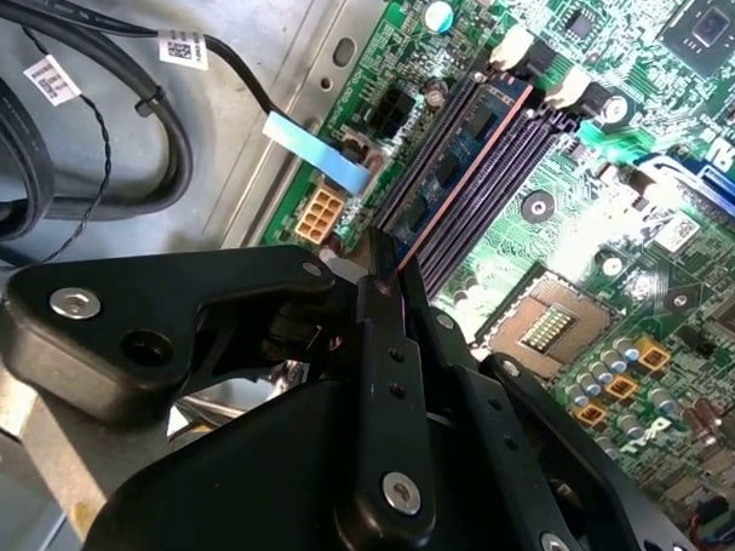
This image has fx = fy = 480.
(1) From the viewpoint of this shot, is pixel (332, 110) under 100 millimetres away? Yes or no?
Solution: no
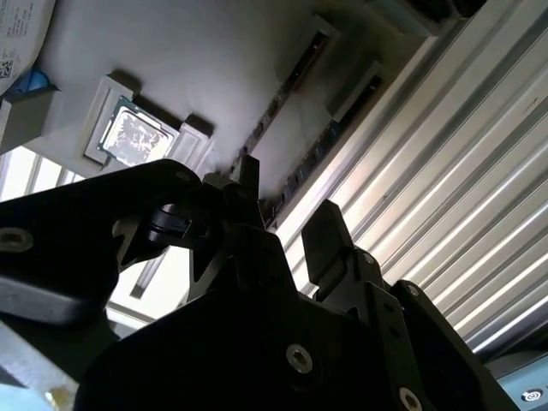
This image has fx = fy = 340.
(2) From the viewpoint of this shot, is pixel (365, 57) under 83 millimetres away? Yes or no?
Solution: no
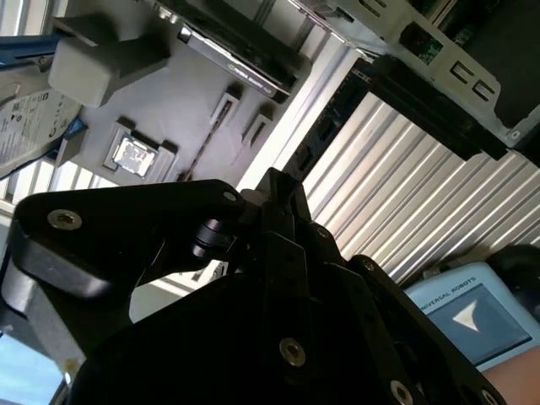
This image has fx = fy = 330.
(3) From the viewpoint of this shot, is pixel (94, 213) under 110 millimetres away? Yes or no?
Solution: yes
